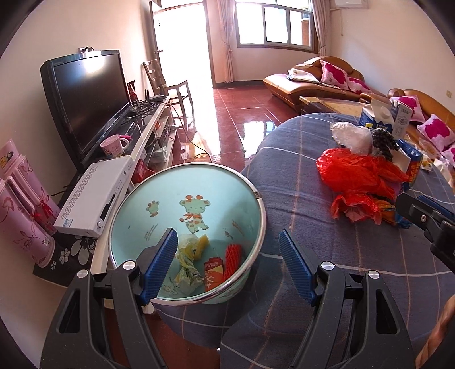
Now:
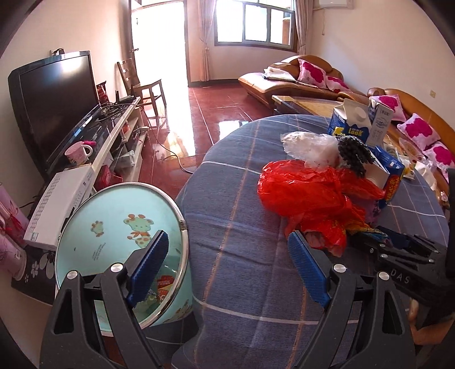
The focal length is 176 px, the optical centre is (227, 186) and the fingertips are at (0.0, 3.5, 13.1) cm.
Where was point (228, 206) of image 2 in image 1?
[292, 180]
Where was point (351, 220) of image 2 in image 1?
[379, 200]
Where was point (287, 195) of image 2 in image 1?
[344, 175]
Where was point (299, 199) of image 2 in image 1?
[351, 178]
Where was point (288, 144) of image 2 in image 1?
[336, 131]
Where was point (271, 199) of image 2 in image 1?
[333, 177]
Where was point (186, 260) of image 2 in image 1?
[265, 223]
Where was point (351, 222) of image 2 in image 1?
[378, 201]
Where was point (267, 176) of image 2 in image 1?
[328, 160]
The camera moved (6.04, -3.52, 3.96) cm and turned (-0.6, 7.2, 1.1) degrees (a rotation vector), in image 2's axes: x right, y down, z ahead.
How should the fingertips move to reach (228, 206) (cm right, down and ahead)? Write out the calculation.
In image 1: (292, 180)
Lens distortion: too large to triangulate
Estimated depth ≈ 20.5 cm
Right of the camera = (x - centre x) * depth / focal length = (228 - 227) * 20.5 / 176 = 0.1 cm
Down from the camera = (y - centre y) * depth / focal length = (206 - 186) * 20.5 / 176 = 2.3 cm
From the fingertips = (right, down, depth) - fingertips = (0.1, 2.3, 20.5) - (0.0, 3.5, 13.1) = (0.1, -1.2, 7.4) cm
Between the fingers? no
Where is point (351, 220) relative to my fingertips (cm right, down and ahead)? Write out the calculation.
In image 1: (379, 200)
Lens distortion: too large to triangulate
Estimated depth ≈ 15.6 cm
Right of the camera ≈ 13.6 cm
Down from the camera ≈ 3.8 cm
From the fingertips = (right, down, depth) - fingertips = (13.6, 3.8, 15.6) - (0.0, 3.5, 13.1) = (13.6, 0.3, 2.5) cm
Between the fingers? no
